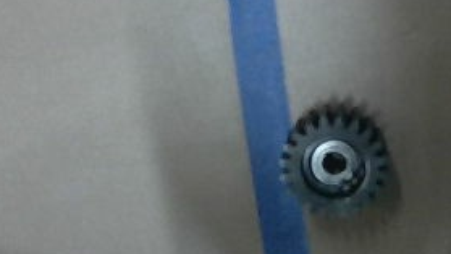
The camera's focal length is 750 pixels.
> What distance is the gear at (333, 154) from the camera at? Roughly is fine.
Roughly 152 millimetres
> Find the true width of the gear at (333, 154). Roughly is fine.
Roughly 22 millimetres
